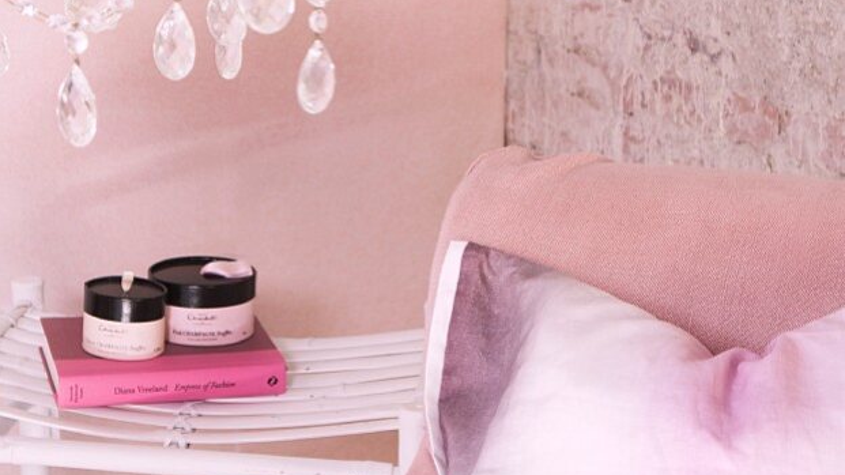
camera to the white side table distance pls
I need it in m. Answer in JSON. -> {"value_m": 2.07}
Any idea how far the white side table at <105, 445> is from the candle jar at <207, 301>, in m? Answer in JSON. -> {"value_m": 0.19}
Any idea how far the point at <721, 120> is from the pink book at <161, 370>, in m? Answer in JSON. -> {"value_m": 0.76}
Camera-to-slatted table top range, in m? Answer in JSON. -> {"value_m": 2.13}
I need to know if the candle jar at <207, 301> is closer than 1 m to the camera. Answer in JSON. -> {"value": false}
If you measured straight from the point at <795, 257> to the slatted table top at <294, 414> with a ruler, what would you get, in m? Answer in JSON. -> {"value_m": 0.48}
